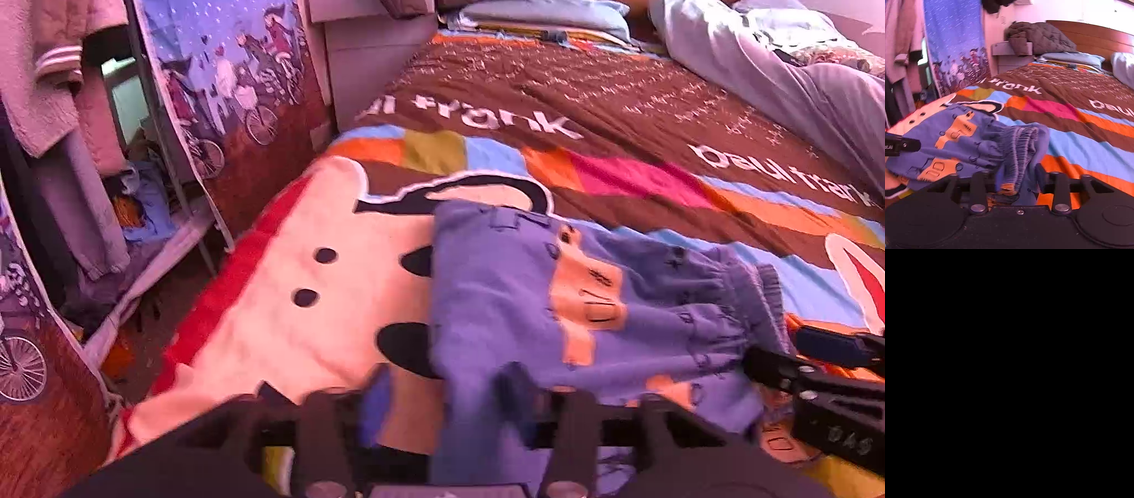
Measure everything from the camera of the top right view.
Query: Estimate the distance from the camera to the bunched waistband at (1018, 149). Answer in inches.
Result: 5.7 inches
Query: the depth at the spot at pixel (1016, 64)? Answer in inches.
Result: 54.2 inches
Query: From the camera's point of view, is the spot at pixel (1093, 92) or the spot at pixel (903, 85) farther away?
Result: the spot at pixel (903, 85)
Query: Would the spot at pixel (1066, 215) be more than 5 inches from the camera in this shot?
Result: no
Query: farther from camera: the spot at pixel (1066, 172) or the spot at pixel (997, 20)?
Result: the spot at pixel (997, 20)
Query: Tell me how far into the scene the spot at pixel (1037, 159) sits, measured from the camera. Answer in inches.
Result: 5.7 inches
